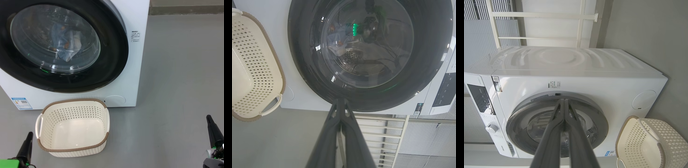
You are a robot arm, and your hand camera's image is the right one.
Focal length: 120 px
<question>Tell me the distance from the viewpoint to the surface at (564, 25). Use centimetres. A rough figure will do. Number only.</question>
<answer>101</answer>
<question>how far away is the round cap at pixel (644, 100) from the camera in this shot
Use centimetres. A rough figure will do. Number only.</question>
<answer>50</answer>
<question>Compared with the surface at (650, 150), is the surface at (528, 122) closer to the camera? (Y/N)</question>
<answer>Y</answer>
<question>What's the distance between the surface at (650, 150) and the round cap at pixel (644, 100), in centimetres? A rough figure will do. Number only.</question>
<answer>28</answer>
